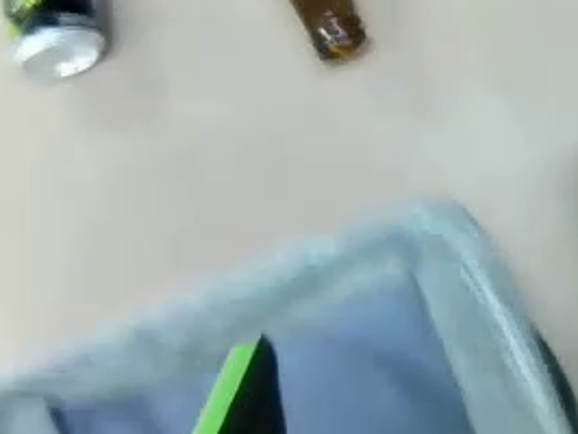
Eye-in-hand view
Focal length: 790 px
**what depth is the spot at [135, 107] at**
0.426m

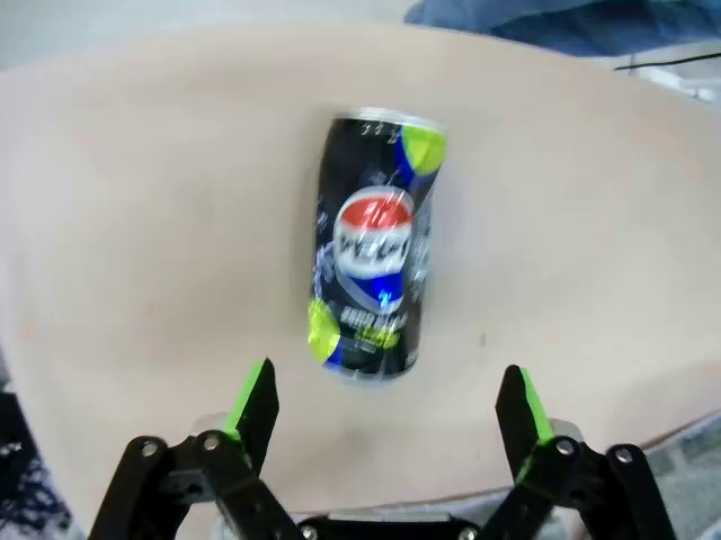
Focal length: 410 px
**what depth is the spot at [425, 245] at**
0.175m

